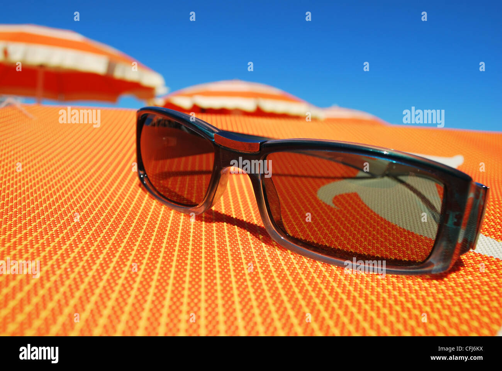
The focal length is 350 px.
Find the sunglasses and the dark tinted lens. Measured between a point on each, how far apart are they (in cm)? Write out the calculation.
Sunglasses: at (319, 192), depth: about 13.4 cm
Dark tinted lens: at (354, 205), depth: about 12.7 cm
Gap in the image plane: about 1.2 cm
Depth gap = 13.4 - 12.7 = 0.7 cm
Total distance = sqrt(gap in the image plane^2 + depth gap^2) = sqrt(1.2^2 + 0.7^2) = 1.4 cm
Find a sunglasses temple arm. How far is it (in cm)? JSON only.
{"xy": [473, 216], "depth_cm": 10.2}
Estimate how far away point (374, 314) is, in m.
0.089
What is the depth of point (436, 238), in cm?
10.5
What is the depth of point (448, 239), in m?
0.102
